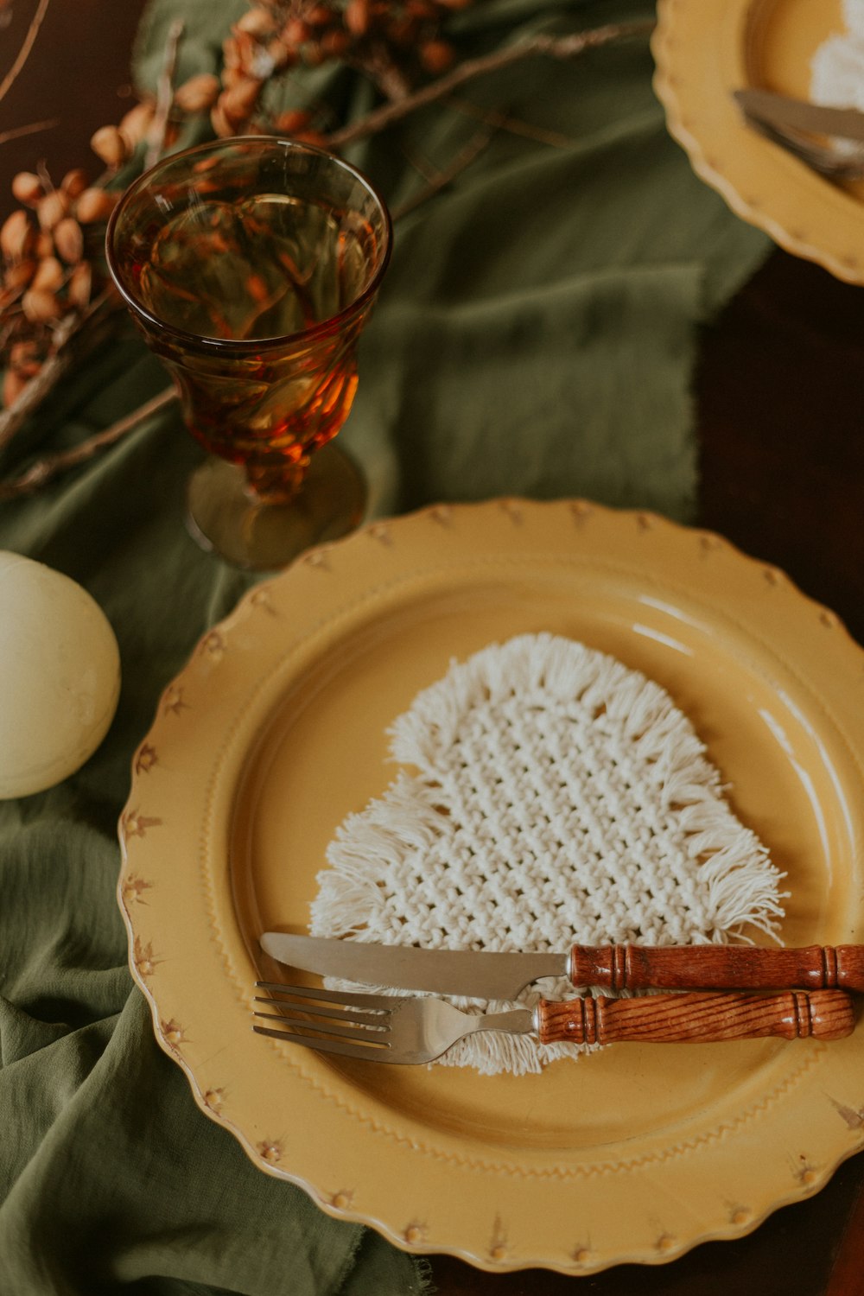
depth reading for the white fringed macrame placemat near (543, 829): 20.9 inches
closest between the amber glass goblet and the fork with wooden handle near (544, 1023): the fork with wooden handle
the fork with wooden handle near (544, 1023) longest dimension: 6.9 inches
